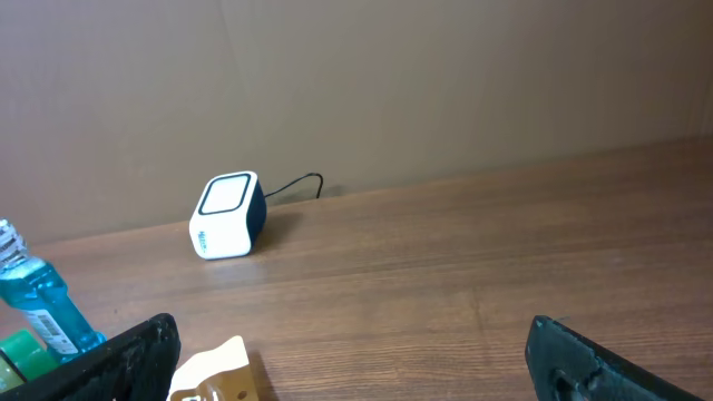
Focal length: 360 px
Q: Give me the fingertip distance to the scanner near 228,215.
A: around 446 mm
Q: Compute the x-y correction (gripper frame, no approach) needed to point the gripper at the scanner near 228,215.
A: 176 mm to the left, 159 mm down
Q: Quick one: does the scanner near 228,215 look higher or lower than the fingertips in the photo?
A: higher
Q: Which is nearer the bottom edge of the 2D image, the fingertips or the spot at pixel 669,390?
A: the spot at pixel 669,390
